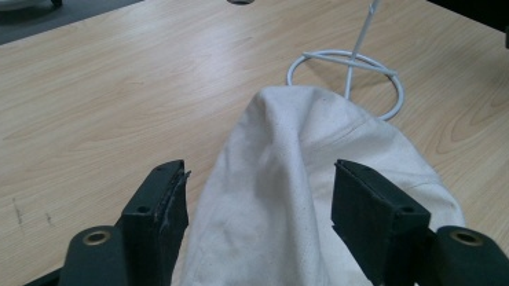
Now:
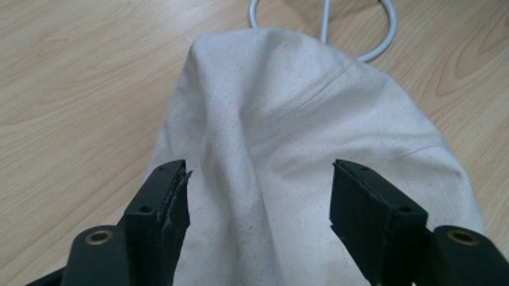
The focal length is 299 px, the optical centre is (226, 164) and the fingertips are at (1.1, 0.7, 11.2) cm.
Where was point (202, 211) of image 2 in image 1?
[253, 214]
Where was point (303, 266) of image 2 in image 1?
[328, 270]
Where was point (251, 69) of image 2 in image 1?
[303, 110]
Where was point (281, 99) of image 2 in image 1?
[319, 136]
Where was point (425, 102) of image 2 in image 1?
[428, 156]
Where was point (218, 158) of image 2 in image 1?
[281, 163]
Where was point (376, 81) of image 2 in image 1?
[388, 132]
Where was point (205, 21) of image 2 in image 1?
[252, 80]
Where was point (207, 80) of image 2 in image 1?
[274, 114]
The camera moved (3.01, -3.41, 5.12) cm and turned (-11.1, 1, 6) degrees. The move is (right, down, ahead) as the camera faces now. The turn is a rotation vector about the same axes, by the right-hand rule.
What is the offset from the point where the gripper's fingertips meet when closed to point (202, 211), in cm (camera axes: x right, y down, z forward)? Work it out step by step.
Same point in image 1: (253, 214)
Lens distortion: small
Without the rotation = (253, 214) rotated by (11.1, -1, -6) degrees = (249, 153)
Disparity in y = 153 - 211 = -58 px
Pixels from centre = 153 - 164 = -11 px
Depth = (focal length * move down - pixels from centre * move ahead) / disparity = (299 * (-3.41) - (-11) * 5.12) / (-58) = (-1019.59 - (-56.32)) / (-58) = -963.27 / (-58) = 16.6 cm
Right of the camera = (x - centre x) * depth / focal length = (202 - 226) * 16.6 / 299 = -1.3 cm
Down from the camera = (y - centre y) * depth / focal length = (211 - 164) * 16.6 / 299 = 2.6 cm
From the fingertips = (right, down, depth) - fingertips = (-1.3, 2.6, 16.6) - (1.1, 0.7, 11.2) = (-2.4, 1.9, 5.4) cm
Between the fingers? no
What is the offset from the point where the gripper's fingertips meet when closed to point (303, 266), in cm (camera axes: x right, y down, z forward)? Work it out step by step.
Same point in image 1: (328, 270)
Lens distortion: small
Without the rotation = (328, 270) rotated by (11.1, -1, -6) degrees = (325, 198)
Disparity in y = 198 - 266 = -68 px
Pixels from centre = 198 - 164 = 34 px
Depth = (focal length * move down - pixels from centre * move ahead) / disparity = (299 * (-3.41) - 34 * 5.12) / (-68) = (-1019.59 - 174.08) / (-68) = -1193.67 / (-68) = 17.6 cm
Right of the camera = (x - centre x) * depth / focal length = (303 - 226) * 17.6 / 299 = 4.5 cm
Down from the camera = (y - centre y) * depth / focal length = (266 - 164) * 17.6 / 299 = 6.0 cm
From the fingertips = (right, down, depth) - fingertips = (4.5, 6.0, 17.6) - (1.1, 0.7, 11.2) = (3.4, 5.3, 6.4) cm
Between the fingers? no
